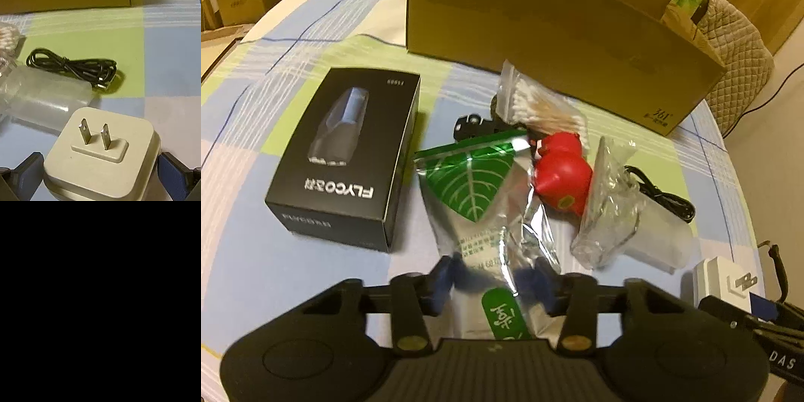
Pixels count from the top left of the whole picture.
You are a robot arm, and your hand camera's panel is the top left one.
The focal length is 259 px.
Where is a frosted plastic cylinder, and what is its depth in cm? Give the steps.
Position in the image: (47, 98)
Opposite edges: (36, 124), (52, 73)
Apparent size = √((52 − 36)² + (124 − 73)²) = 53 px
Actual size ≈ 4.7 cm
Distance = focal length × actual size / apparent size = 259 × 4.7 / 53 = 23.0 cm
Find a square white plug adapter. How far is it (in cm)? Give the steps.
Position in the image: (102, 167)
Opposite edges: (52, 146), (149, 176)
Apparent size = √((149 − 52)² + (176 − 146)²) = 102 px
Actual size ≈ 5.3 cm
Distance = focal length × actual size / apparent size = 259 × 5.3 / 102 = 13.5 cm
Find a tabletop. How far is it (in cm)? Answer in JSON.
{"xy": [188, 64], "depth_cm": 24.2}
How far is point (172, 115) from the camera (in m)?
0.213
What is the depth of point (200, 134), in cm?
19.7
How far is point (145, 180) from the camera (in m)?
0.124
